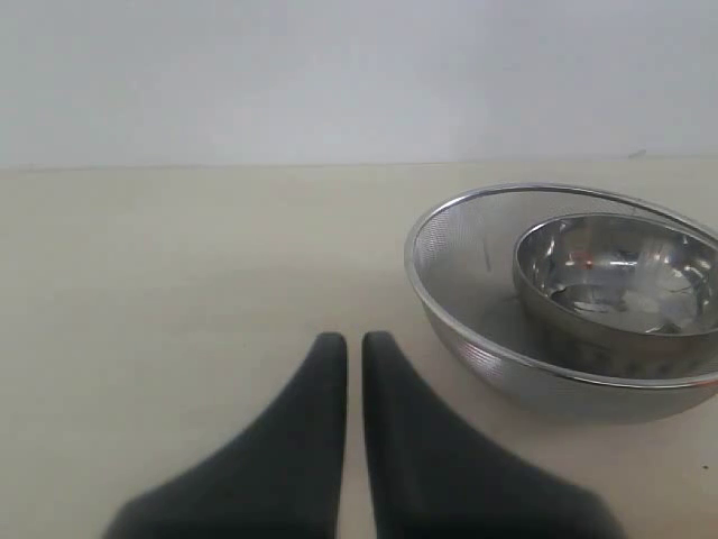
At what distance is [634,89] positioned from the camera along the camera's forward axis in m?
0.580

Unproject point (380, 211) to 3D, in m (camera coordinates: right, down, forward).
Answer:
(0.023, -0.031, 0.523)

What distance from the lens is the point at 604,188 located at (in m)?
0.558

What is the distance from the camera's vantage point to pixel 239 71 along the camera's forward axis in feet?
1.830

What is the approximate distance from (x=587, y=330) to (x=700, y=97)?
1.379ft

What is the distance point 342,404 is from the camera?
83 millimetres

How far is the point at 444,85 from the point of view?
571 millimetres

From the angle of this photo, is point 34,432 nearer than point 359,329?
Yes

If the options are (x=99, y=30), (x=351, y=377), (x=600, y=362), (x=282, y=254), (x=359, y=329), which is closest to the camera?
(x=351, y=377)

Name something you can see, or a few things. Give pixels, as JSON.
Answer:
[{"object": "mesh strainer", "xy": [471, 326]}]

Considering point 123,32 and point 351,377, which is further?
point 123,32

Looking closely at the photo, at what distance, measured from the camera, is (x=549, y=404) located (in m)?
0.282

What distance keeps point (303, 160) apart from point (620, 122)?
1.136 ft

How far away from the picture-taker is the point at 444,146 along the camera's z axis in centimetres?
61.1

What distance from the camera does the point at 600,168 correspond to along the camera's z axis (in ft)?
1.968

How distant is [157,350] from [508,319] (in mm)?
235

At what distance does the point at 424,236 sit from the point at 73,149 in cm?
43.9

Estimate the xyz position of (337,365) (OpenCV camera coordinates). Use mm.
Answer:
(-3, 21, 97)
